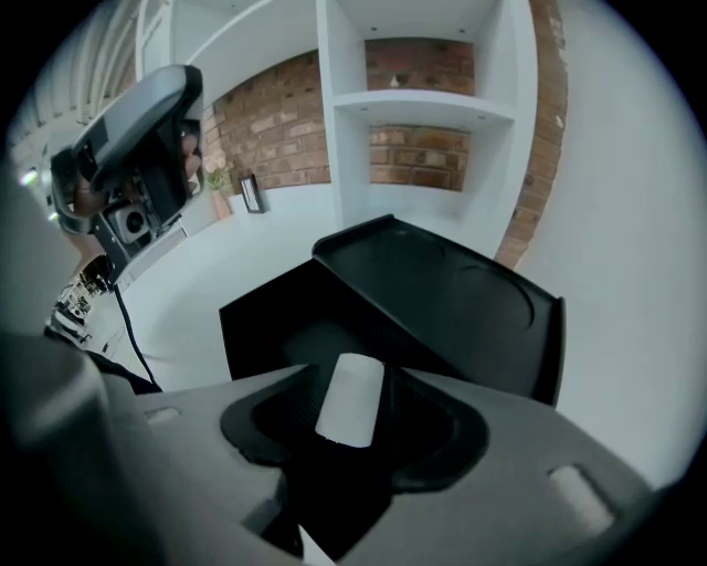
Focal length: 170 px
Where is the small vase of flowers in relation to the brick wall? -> The flowers are in front of the brick wall, on the white surface.
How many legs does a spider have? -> A spider has eight legs.
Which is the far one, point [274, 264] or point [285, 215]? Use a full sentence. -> As for point [274, 264] and point [285, 215], the farther away is point [285, 215].
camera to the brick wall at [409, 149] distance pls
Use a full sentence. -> From where the picture was taken, the brick wall at [409, 149] is about 16.6 inches away.
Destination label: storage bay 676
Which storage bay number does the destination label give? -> The destination label gives storage bay 676.
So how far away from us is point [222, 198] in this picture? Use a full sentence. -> Point [222, 198] sits 24.7 inches from the camera.
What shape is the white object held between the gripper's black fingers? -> Roughly a short cylinder
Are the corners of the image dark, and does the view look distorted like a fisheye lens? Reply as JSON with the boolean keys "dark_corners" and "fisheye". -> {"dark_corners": true, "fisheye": true}
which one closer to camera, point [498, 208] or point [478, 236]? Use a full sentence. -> Checking point [498, 208] against point [478, 236], the one with less depth is point [498, 208].
